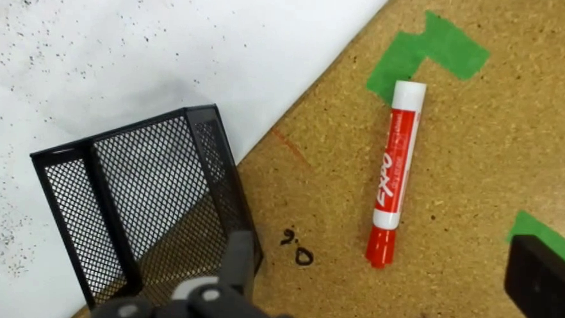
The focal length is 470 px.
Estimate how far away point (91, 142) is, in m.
0.295
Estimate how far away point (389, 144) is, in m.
0.285
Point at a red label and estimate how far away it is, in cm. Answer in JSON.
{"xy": [396, 163], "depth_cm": 28.5}
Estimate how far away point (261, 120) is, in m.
0.304
